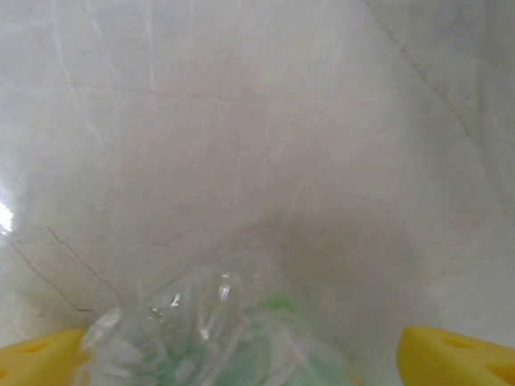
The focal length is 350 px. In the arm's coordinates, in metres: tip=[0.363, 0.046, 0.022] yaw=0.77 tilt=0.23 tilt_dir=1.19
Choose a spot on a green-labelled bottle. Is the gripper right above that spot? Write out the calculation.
Green-labelled bottle: at (224, 356)
Going straight down, the gripper lands at: (237, 325)
Gap right in the image: about -0.005 m
Gap up in the image: about -0.011 m
Image right, in the arm's axes = (cos(yaw), sin(yaw)) = (cos(0.77), sin(0.77)) = (0.718, 0.696)
Image up, in the arm's axes = (-sin(yaw), cos(yaw)) = (-0.696, 0.718)
Move = gap right * image right + gap up * image up = -0.005 * (0.718, 0.696) + (-0.011) * (-0.696, 0.718) = (0.004, -0.011) m
Target = tip + move = (0.363, 0.046) + (0.004, -0.011) = (0.367, 0.035) m
Length of the move = sqrt(0.004^2 + (-0.011)^2) = 0.012 m
Lined up (within 0.02 m)? 0.012 < 0.02, so yes
